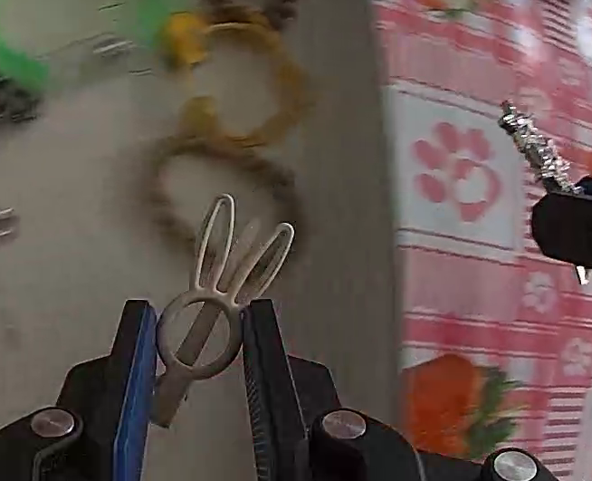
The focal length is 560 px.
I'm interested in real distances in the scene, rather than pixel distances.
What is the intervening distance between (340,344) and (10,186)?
13.2 centimetres

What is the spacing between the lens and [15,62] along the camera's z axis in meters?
0.175

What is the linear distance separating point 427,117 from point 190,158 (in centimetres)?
10.8

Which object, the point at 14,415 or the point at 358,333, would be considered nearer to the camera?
the point at 14,415

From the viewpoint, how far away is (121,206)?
189 millimetres

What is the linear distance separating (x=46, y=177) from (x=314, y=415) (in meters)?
0.139

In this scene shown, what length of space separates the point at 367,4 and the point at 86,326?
158 millimetres

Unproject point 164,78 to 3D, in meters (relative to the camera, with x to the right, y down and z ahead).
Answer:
(-0.049, -0.061, 0.201)

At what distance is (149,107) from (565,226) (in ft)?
0.485

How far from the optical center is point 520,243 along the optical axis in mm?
243

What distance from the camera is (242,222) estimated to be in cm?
20.0

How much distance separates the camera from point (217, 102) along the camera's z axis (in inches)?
8.11

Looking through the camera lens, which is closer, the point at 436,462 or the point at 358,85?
the point at 436,462

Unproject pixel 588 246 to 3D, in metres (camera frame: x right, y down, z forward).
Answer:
(0.079, 0.004, 0.136)

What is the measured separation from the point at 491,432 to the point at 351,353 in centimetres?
8.1

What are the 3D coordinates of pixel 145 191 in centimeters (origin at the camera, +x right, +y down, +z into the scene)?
(-5.3, -1.7, 19.2)

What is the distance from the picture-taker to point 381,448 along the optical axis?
7.9 centimetres

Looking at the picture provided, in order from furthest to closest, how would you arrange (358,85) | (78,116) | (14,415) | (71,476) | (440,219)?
(440,219)
(358,85)
(78,116)
(14,415)
(71,476)

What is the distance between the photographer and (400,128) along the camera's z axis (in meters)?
0.234

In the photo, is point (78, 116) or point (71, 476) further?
point (78, 116)

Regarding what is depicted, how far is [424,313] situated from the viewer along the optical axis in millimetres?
222

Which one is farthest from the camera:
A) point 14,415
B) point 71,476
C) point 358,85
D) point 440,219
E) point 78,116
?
point 440,219

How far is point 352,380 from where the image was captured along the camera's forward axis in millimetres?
199
